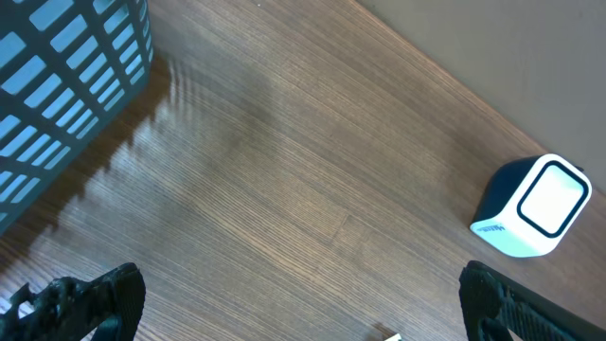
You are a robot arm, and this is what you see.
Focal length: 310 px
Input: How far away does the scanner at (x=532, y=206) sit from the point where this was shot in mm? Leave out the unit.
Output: 379
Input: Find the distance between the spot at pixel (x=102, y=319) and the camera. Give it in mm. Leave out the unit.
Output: 73
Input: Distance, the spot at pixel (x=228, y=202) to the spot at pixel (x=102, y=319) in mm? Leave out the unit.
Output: 287
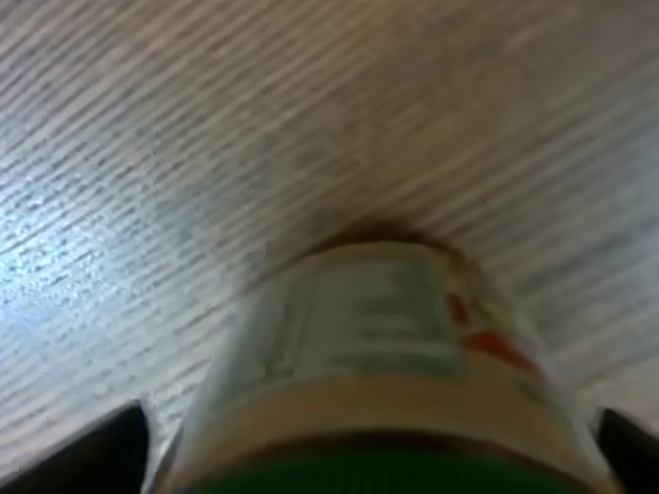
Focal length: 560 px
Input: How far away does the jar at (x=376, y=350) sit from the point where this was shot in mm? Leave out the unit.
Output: 74
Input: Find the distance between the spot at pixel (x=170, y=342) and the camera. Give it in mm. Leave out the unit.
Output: 124
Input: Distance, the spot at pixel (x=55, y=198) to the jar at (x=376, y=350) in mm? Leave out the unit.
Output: 76
